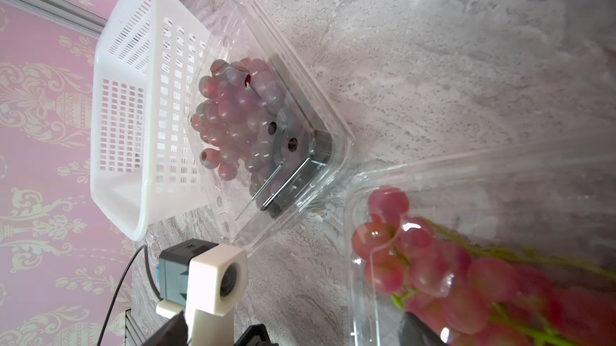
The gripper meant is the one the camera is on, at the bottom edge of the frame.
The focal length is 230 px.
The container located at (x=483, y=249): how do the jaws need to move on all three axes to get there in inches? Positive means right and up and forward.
4.4, 0.1, 1.7
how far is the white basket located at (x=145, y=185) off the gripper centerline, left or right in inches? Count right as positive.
-5.5
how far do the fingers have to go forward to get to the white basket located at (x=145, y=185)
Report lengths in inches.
5.3
